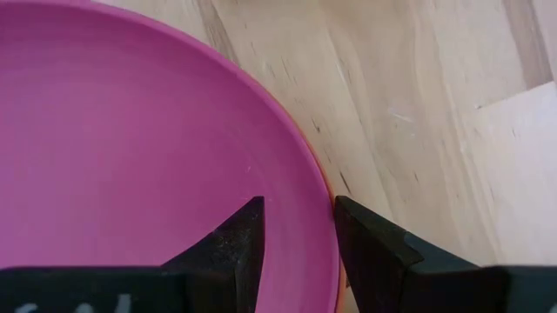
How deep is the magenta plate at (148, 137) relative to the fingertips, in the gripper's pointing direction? 3.2 centimetres.
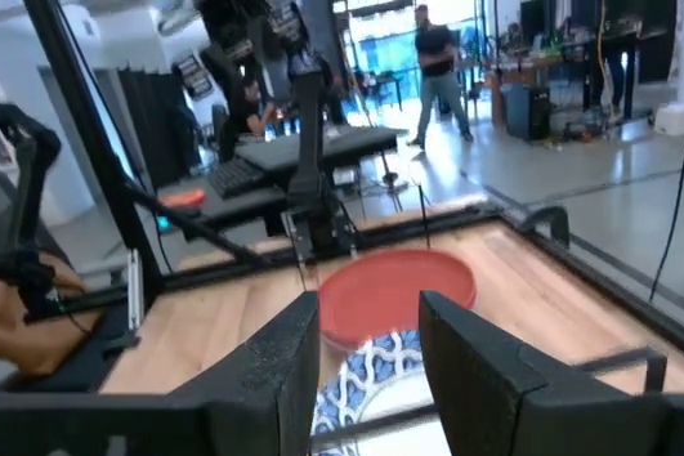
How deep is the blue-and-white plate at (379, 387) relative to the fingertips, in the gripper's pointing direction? 21.4 centimetres.
